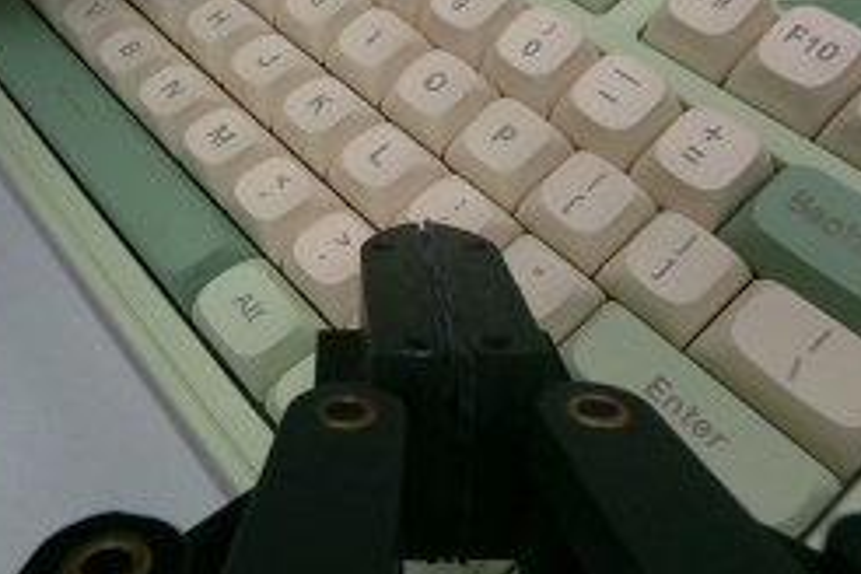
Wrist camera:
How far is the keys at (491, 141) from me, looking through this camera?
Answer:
~5.6 in
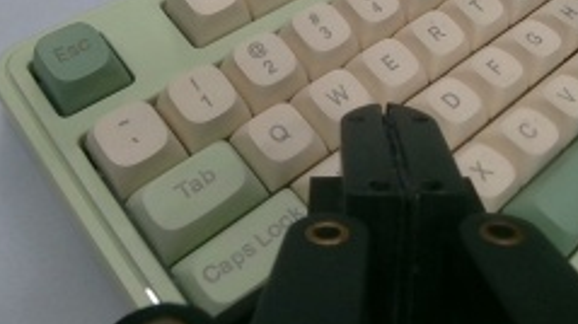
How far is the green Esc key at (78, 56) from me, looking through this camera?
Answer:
~5.0 in
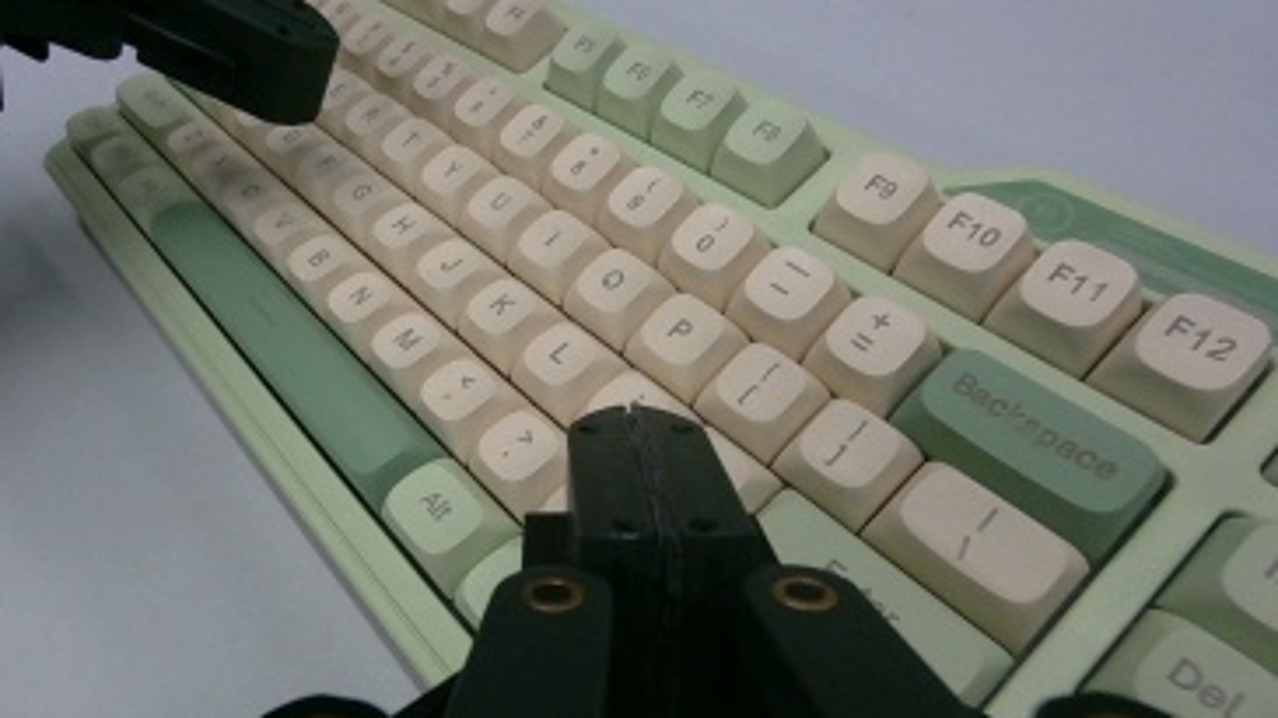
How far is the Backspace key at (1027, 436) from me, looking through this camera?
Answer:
~4.6 in
